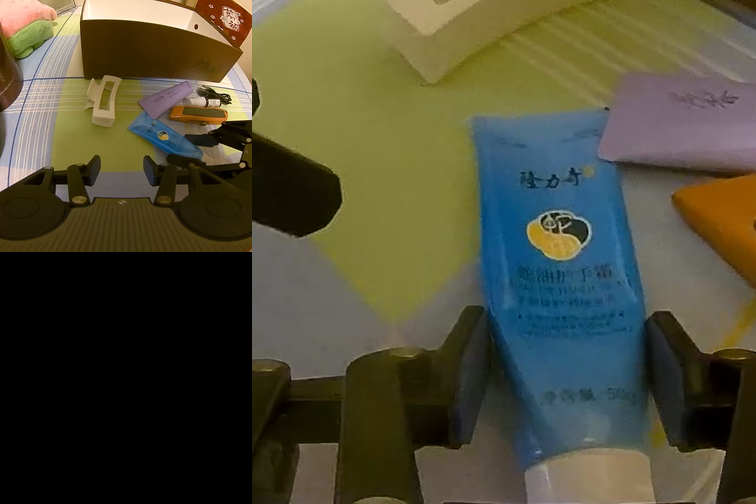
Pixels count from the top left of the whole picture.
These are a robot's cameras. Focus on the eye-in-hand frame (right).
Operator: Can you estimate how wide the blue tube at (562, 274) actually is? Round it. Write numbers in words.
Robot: Four centimetres.
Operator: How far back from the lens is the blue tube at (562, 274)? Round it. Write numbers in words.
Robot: Fifteen centimetres.
